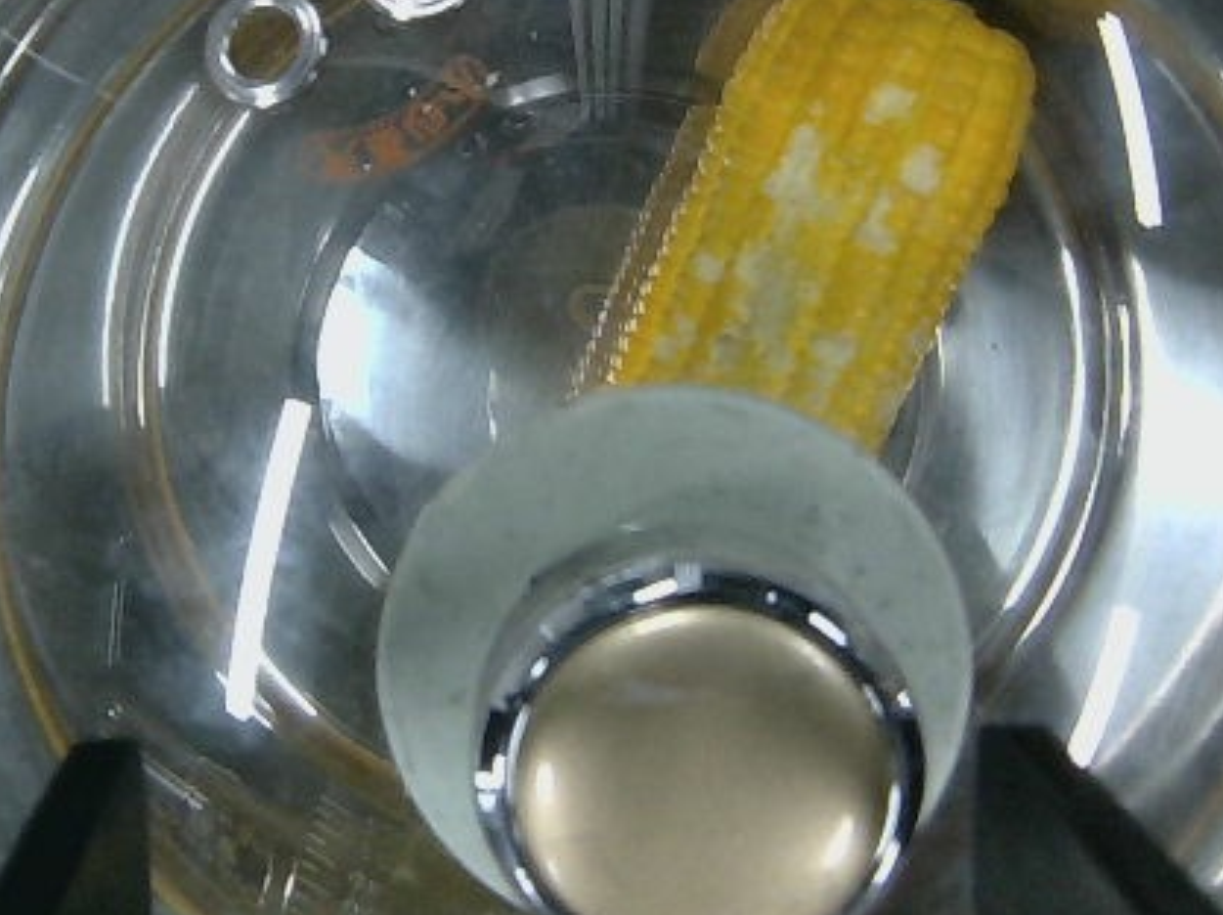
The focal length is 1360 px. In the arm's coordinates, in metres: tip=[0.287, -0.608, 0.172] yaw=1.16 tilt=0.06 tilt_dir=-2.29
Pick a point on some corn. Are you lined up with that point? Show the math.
Corn: pixel (790, 277)
Spot straight below the gripper: (549, 760)
Gap right in the picture: about 0.041 m
Gap up in the picture: about 0.048 m
Picture right, in the arm's axes = (cos(yaw), sin(yaw)) = (cos(1.16), sin(1.16)) = (0.399, 0.917)
Picture up, in the arm's axes = (-sin(yaw), cos(yaw)) = (-0.917, 0.399)
Move = gap right * picture right + gap up * picture up = 0.041 * (0.399, 0.917) + 0.048 * (-0.917, 0.399) = (-0.028, 0.057) m
Goal = tip + move = (0.287, -0.608) + (-0.028, 0.057) = (0.259, -0.551) m
Length of the move = sqrt((-0.028)^2 + 0.057^2) = 0.064 m
Lined up (within 0.02 m)? 0.064 >= 0.02, so no
